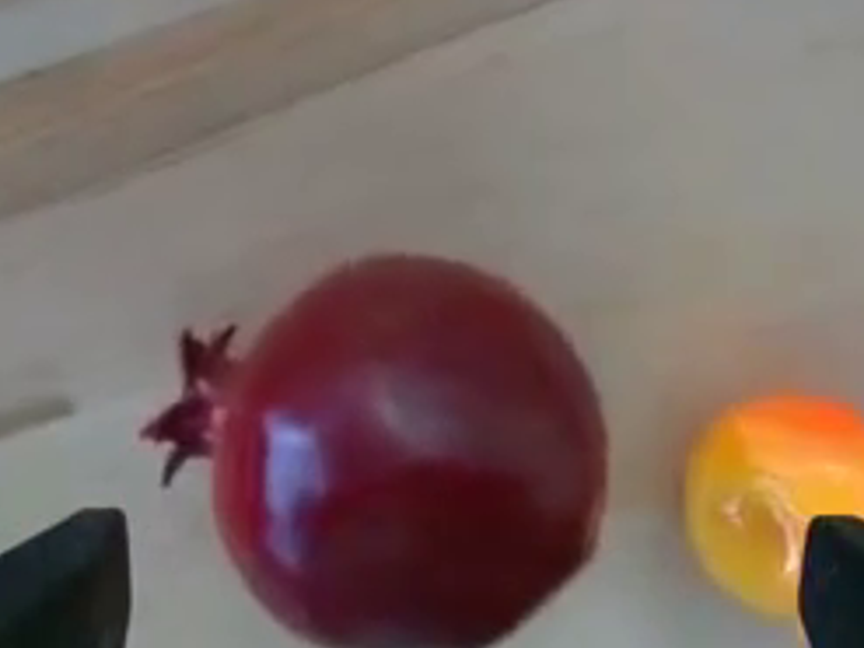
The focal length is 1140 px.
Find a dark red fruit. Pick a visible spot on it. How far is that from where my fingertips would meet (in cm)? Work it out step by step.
Where the fingertips would meet: pixel (462, 568), depth ≈ 11.0 cm
Dark red fruit: pixel (407, 453), depth ≈ 11.9 cm
Ahead = object depth − fingertip depth = 11.9 − 11.0 = 0.9 cm
Right of the fingertips ≈ -0.5 cm
Down from the fingertips ≈ -1.0 cm
Straight-line distance = √(ahead² + right² + down²) = √(0.9² + (-0.5)² + (-1.0)²) = 1.4 cm
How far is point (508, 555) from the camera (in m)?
0.124
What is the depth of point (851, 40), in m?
0.147
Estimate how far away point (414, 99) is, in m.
0.143
